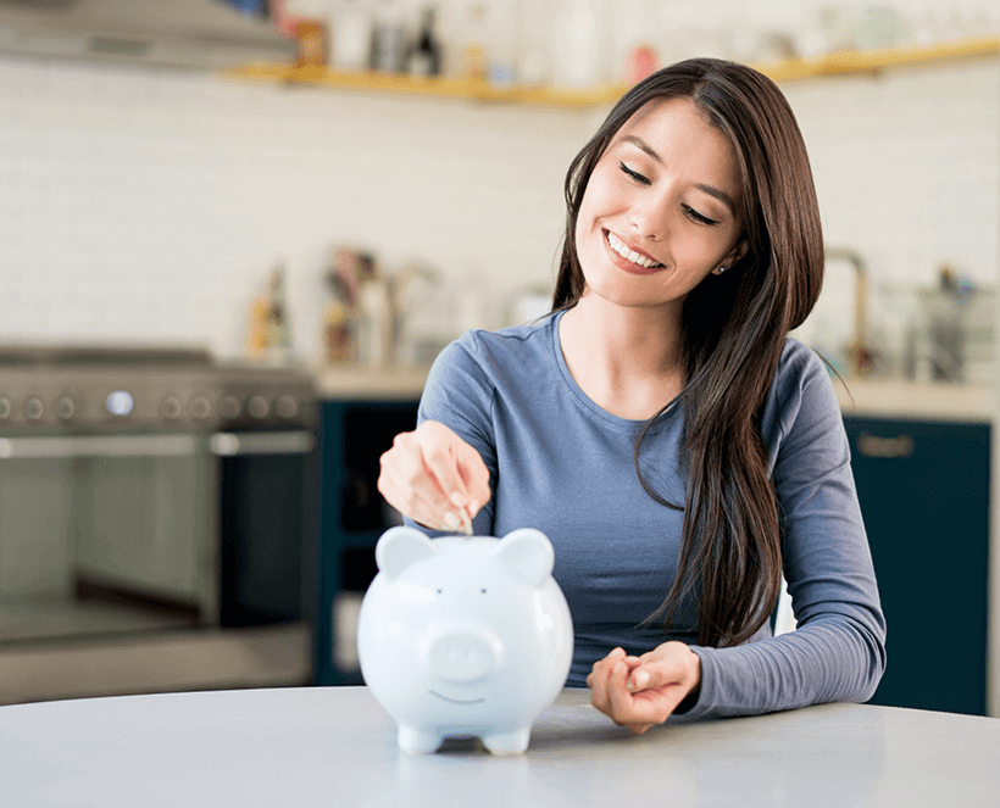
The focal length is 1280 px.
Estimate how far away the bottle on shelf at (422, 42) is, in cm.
435.5
